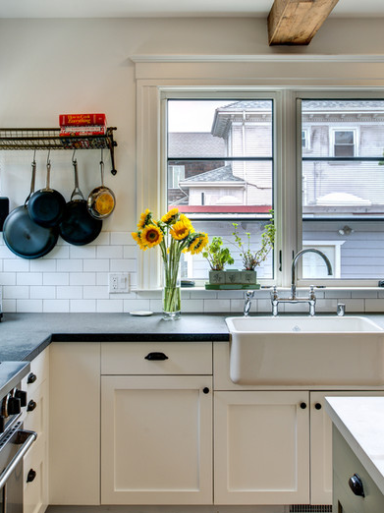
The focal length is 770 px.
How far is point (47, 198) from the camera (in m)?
4.07
